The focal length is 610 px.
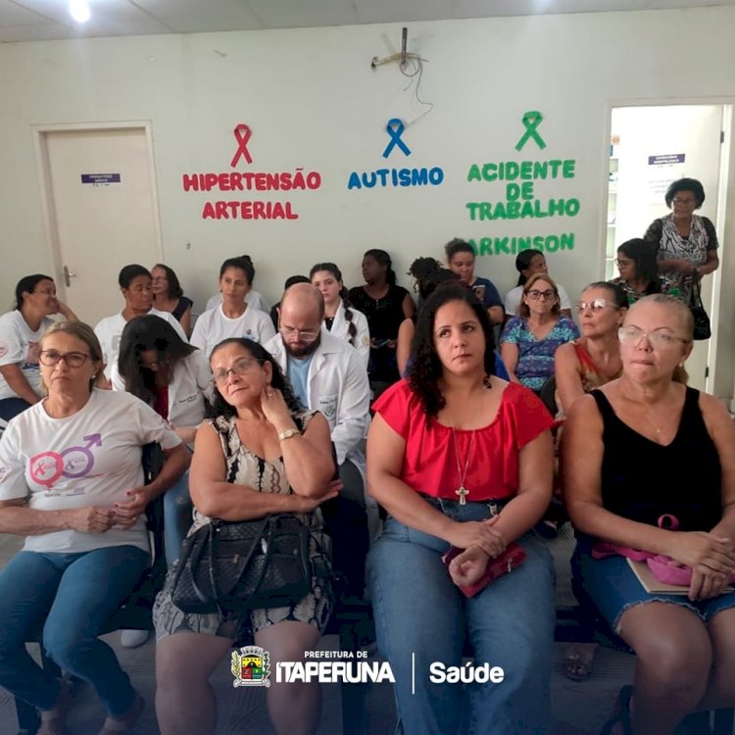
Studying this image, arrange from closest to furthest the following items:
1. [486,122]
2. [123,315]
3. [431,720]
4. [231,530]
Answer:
[431,720] < [231,530] < [123,315] < [486,122]

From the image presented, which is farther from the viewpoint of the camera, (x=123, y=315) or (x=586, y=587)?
(x=123, y=315)

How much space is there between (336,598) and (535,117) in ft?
13.4

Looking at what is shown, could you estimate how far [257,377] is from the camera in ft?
5.94

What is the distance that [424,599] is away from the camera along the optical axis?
4.80ft

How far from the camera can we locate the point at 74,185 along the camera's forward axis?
16.5ft

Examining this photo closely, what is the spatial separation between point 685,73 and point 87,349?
455 cm

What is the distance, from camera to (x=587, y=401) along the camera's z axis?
1.70m

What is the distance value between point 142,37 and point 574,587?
4.86 meters

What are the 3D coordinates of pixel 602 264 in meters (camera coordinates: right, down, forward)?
(1.84, -0.81, 4.77)

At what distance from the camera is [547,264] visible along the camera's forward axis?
4.82 metres

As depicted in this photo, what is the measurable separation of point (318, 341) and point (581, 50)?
341 cm

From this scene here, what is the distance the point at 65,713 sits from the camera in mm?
1773

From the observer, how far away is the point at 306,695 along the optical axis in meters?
1.44

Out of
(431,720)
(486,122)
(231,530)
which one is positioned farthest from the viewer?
(486,122)

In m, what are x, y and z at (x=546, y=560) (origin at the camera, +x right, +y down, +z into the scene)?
(0.47, 0.50, 1.59)

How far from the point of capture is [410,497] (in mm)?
1640

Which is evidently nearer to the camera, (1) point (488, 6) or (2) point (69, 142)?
(1) point (488, 6)

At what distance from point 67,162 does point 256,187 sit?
63.2 inches

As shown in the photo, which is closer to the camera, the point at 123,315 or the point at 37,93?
the point at 123,315

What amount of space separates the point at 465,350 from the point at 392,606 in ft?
2.28

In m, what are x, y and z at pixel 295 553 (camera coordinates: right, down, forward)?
(-0.18, 0.47, 1.55)

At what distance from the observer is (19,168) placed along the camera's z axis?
4.95 meters
